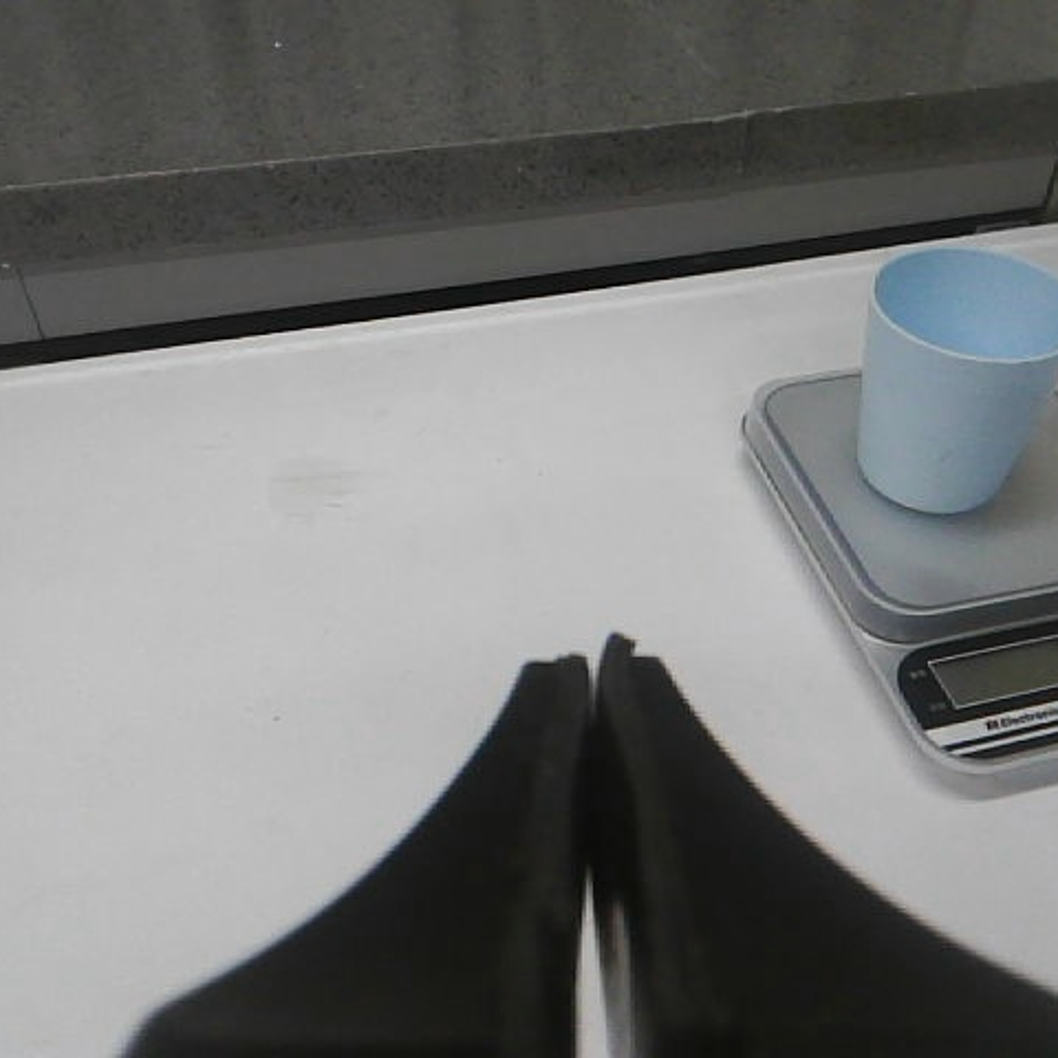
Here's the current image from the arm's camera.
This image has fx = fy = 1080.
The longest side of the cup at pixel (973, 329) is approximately 102 millimetres.
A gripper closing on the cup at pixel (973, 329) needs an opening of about 64 millimetres.
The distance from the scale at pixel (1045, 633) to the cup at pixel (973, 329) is 120 millimetres.
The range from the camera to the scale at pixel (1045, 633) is 407 millimetres.
